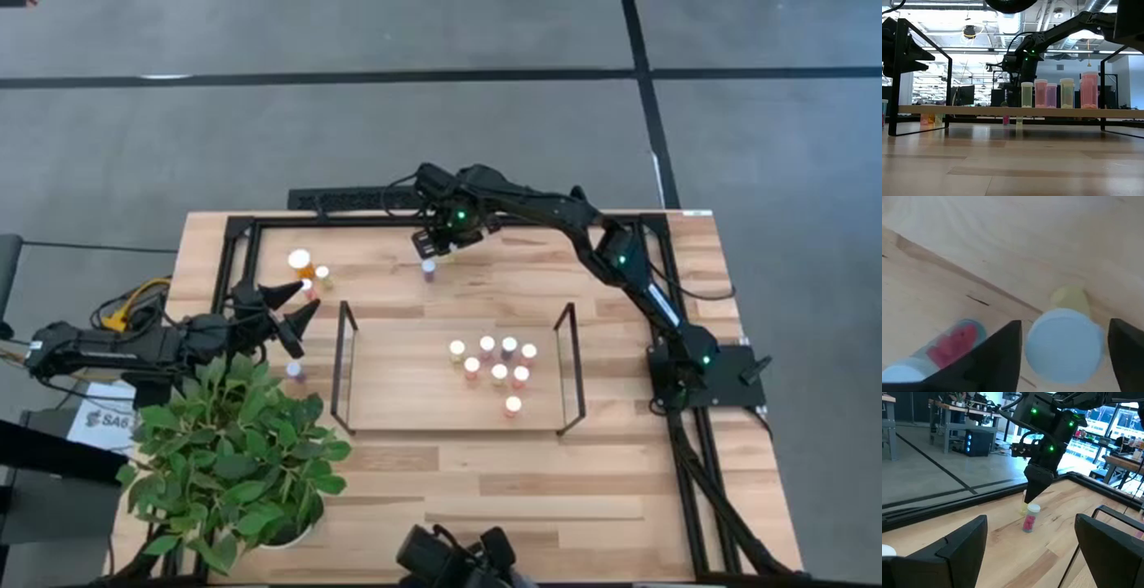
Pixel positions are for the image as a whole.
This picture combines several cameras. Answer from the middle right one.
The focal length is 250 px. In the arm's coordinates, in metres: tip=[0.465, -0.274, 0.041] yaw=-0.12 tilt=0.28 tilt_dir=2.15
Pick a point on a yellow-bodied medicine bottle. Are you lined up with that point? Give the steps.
Yellow-bodied medicine bottle: pixel (1064, 344)
Where the gripper would land: (1065, 330)
Offset right in the image ~ 0.002 m
Offset up in the image ~ 0.004 m
Image right, in the arm's axes = (cos(yaw), sin(yaw)) = (cos(-0.12), sin(-0.12)) = (0.993, -0.120)
Image up, in the arm's axes = (-sin(yaw), cos(yaw)) = (0.120, 0.993)
Move = offset right * image right + offset up * image up = 0.002 * (0.993, -0.120) + 0.004 * (0.120, 0.993) = (0.002, 0.004) m
Goal = tip + move = (0.465, -0.274) + (0.002, 0.004) = (0.467, -0.270) m
Length of the move = sqrt(0.002**2 + 0.004**2) = 0.004 m
Lined up (within 0.02 m)? 0.004 < 0.02, so yes
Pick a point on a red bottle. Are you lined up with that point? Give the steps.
Red bottle: pixel (941, 350)
Where the gripper would land: (1065, 330)
Offset right in the image ~ -0.054 m
Offset up in the image ~ -0.011 m
Image right, in the arm's axes = (cos(yaw), sin(yaw)) = (cos(-0.12), sin(-0.12)) = (0.993, -0.120)
Image up, in the arm's axes = (-sin(yaw), cos(yaw)) = (0.120, 0.993)
Move = offset right * image right + offset up * image up = -0.054 * (0.993, -0.120) + (-0.011) * (0.120, 0.993) = (-0.055, -0.004) m
Goal = tip + move = (0.465, -0.274) + (-0.055, -0.004) = (0.410, -0.278) m
Length of the move = sqrt((-0.055)**2 + (-0.004)**2) = 0.055 m
Lined up (within 0.02 m)? 0.055 >= 0.02, so no
